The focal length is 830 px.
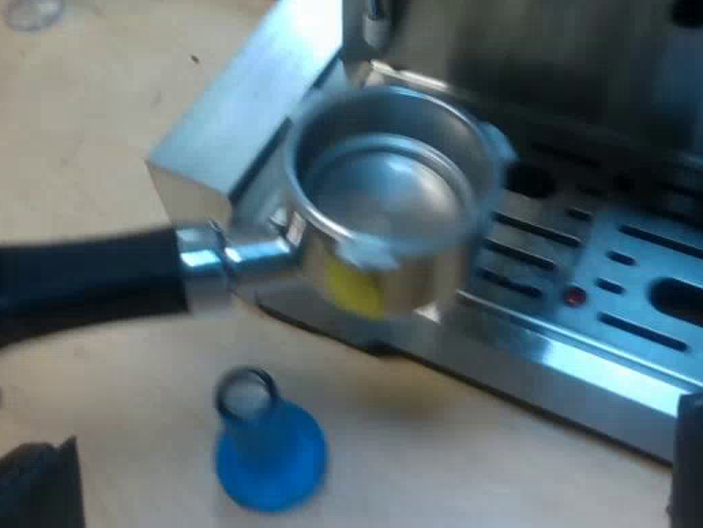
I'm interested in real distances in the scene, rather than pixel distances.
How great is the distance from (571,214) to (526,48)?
0.264ft

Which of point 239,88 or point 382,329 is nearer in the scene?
point 382,329

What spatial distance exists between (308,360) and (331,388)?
19 mm

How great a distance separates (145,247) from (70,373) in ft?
0.691

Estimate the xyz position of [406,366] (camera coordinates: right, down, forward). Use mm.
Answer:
(27, 50, 401)

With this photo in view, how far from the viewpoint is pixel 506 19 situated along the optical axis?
1.256ft

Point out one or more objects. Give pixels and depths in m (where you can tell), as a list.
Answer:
- metal holder (380, 209): 0.242 m
- measuring glass (33, 2)
- handle (74, 283): 0.221 m
- blue tamper (267, 448): 0.337 m
- wooden table (60, 142): 0.505 m

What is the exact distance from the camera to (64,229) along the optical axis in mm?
466

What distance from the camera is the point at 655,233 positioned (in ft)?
1.206

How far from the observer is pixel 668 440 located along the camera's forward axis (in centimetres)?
33.3

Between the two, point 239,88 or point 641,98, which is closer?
point 641,98

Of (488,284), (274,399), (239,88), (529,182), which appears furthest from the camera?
(239,88)

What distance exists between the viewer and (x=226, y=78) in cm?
45.1

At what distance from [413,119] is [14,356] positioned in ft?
0.895

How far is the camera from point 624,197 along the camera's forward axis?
0.380 metres

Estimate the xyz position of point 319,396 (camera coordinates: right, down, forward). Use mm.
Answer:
(-15, 63, 395)

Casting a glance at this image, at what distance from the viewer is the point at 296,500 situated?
0.357 m

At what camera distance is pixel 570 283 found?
35.5 centimetres
